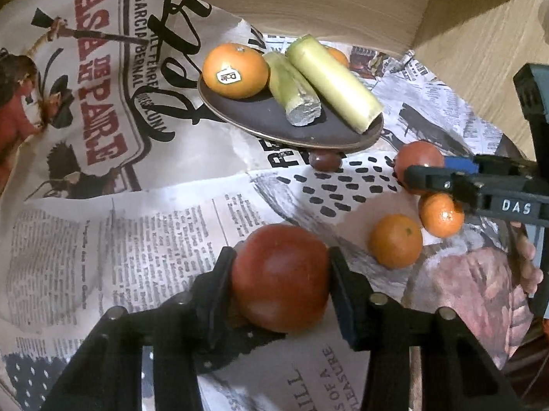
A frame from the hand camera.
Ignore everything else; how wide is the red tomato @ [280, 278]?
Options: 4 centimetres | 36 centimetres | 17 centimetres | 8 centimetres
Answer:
4 centimetres
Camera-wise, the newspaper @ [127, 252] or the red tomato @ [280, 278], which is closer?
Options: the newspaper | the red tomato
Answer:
the red tomato
